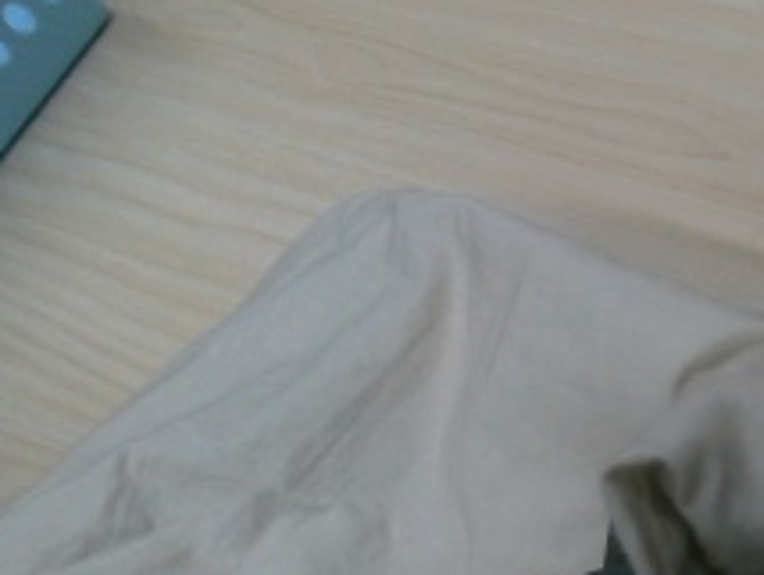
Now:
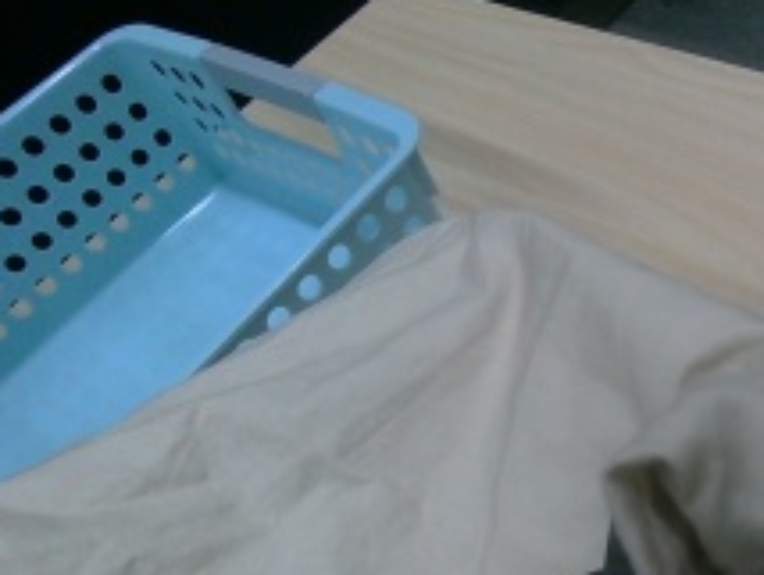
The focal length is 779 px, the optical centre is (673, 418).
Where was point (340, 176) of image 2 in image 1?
out of view
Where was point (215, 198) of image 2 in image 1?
out of view
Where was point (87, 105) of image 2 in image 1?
out of view
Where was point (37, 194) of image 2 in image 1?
out of view
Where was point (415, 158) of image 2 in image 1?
out of view
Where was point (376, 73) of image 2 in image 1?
out of view
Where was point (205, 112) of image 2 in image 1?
out of view
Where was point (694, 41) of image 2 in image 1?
out of view
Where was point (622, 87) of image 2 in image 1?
out of view
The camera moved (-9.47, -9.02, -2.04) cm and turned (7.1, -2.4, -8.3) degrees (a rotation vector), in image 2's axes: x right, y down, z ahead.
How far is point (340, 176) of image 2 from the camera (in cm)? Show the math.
In image 1: out of view, so can't triangulate
Depth ≈ 34.2 cm
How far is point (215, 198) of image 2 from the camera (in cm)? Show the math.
In image 1: out of view, so can't triangulate
Depth ≈ 41.5 cm
